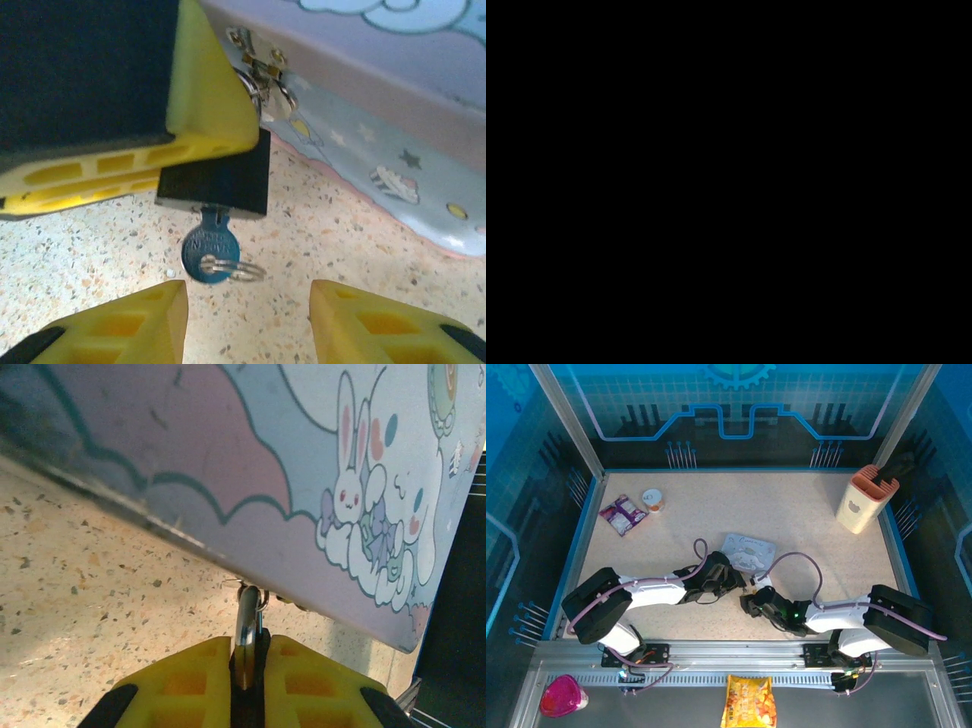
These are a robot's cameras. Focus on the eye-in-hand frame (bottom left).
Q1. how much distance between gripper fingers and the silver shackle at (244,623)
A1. 0.019 meters.

